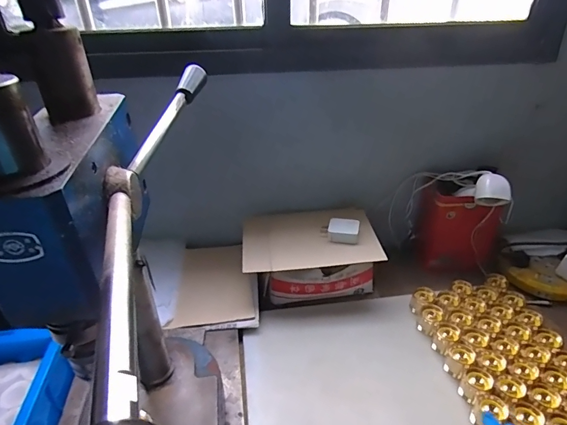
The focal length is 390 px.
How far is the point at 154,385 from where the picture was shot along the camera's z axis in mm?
520

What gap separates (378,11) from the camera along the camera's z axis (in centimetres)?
64.7

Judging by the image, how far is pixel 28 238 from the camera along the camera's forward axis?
22.5 cm

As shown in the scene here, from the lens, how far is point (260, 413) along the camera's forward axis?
0.550 meters

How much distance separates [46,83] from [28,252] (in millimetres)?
158

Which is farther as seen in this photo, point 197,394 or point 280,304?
point 280,304

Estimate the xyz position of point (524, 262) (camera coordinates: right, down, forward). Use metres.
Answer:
(0.486, 0.101, 0.782)

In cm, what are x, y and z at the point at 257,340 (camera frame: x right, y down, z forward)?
(-4.4, 21.7, 65.8)

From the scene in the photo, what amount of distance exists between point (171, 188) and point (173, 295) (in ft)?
0.661

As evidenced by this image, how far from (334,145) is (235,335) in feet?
1.569

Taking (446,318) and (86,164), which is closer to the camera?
(86,164)

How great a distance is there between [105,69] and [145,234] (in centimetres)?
29.0

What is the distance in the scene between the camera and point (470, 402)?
0.561m

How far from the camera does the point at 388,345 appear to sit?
0.666 metres

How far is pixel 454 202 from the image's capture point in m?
0.721

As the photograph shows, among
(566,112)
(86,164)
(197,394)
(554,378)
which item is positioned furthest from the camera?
(566,112)

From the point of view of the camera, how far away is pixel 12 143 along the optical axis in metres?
0.209

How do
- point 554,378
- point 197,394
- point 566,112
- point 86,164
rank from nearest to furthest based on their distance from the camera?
point 86,164, point 197,394, point 554,378, point 566,112

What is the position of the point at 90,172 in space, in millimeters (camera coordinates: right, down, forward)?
(-132, -28, 265)

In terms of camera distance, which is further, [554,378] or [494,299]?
[494,299]

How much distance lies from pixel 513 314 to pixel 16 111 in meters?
0.736

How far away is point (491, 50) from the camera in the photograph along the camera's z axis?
2.295 ft

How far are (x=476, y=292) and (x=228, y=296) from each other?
0.460 meters
